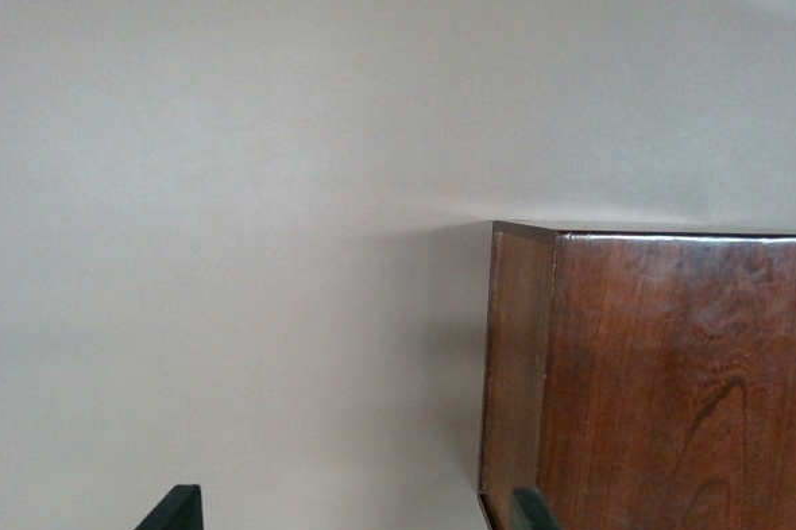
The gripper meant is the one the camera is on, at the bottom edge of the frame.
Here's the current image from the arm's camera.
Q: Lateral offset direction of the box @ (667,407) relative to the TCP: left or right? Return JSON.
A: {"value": "right"}
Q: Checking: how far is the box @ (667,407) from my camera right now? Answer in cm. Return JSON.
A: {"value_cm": 42.1}
